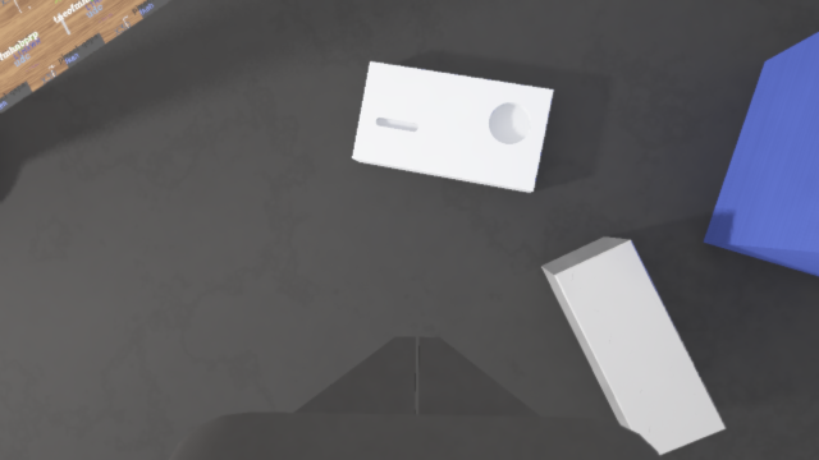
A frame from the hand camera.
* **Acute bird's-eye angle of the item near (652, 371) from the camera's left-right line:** 64 deg
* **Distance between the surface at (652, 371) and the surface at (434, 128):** 7 inches
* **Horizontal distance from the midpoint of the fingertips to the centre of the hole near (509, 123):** 4 inches
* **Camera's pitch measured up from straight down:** 7 deg
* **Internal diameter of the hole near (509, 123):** 1 inch
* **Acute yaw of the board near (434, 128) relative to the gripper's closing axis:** 10 deg
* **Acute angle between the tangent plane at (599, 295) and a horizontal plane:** 0 deg
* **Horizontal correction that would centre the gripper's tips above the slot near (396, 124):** 4 inches
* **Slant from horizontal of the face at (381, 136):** 0 deg
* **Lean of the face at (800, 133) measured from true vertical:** 0 deg
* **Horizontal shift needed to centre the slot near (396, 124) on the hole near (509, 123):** 3 inches
